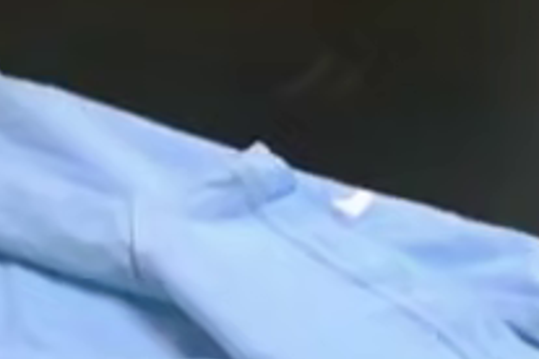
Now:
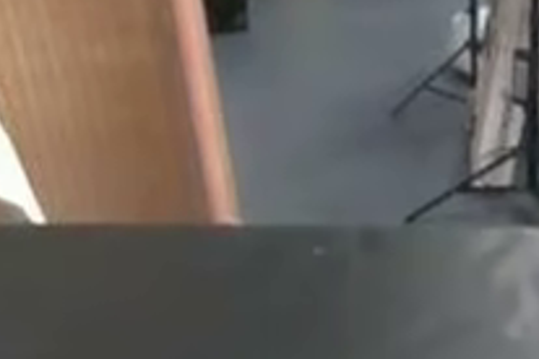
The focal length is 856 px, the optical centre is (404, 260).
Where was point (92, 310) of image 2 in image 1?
out of view
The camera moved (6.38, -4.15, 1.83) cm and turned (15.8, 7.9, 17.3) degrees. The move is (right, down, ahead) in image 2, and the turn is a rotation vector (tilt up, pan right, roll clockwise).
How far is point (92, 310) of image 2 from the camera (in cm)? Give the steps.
In image 1: out of view, so can't triangulate
Estimated depth ≈ 50.2 cm
